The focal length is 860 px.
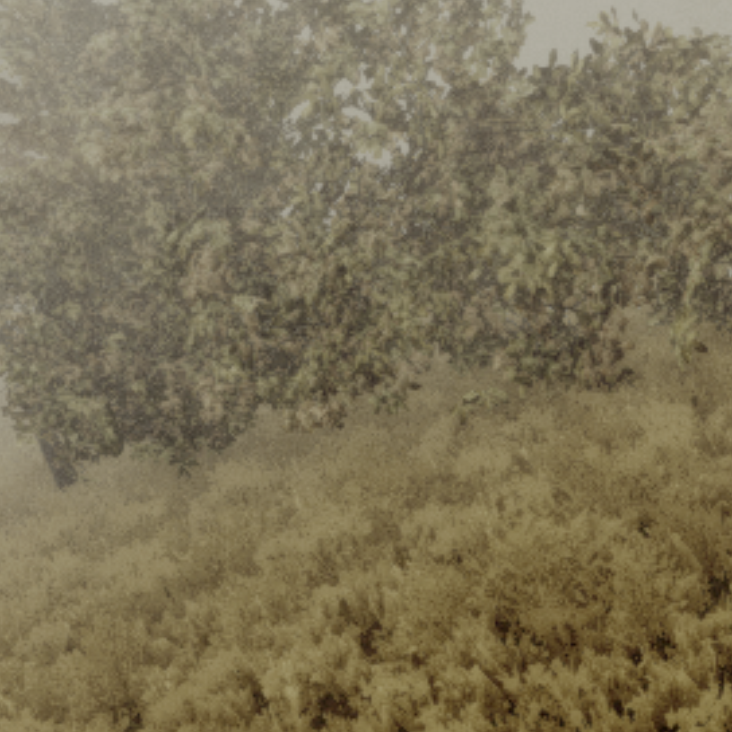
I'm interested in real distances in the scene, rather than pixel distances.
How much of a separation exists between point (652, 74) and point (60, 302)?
292 inches

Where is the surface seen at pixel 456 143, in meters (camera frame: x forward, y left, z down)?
(8.82, -0.97, -2.23)

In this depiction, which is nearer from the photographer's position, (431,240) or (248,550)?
(248,550)

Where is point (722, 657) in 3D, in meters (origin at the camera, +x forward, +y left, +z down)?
(4.37, -1.95, 1.60)

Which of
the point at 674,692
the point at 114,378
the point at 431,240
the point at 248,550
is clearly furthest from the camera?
the point at 114,378

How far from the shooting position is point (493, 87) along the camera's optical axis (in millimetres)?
8331

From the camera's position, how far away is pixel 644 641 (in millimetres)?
4642

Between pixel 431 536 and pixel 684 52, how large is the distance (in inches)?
192

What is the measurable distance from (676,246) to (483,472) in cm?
269

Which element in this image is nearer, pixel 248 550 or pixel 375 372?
pixel 248 550

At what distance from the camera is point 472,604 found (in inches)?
222

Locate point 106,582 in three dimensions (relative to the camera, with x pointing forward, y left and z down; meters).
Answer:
(8.91, 2.43, 2.13)

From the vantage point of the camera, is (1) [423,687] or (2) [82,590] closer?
(1) [423,687]

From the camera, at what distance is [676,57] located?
747 cm

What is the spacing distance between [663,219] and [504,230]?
5.12ft

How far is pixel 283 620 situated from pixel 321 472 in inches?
117

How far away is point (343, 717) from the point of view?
5.46 metres

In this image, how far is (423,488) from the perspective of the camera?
7.80m

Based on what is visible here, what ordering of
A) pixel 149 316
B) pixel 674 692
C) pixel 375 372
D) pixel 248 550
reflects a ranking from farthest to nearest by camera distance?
pixel 149 316 > pixel 375 372 > pixel 248 550 > pixel 674 692

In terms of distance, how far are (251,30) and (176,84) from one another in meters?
1.11

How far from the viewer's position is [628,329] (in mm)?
9114

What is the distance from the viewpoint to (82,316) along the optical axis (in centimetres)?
1128

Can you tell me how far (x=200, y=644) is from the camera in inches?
279
